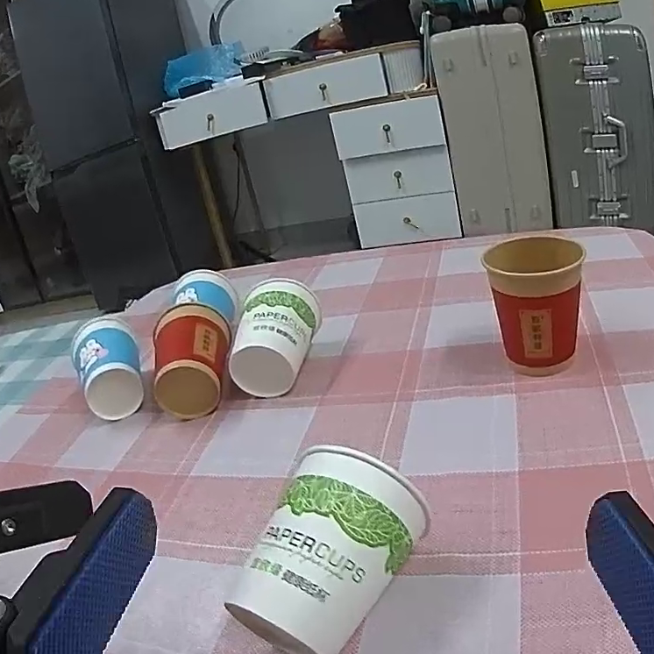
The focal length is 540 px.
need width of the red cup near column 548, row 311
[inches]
About 2 in
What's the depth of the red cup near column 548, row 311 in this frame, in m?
About 0.35 m
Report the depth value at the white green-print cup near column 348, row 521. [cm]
About 22 cm
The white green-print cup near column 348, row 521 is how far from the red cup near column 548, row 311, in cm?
About 21 cm
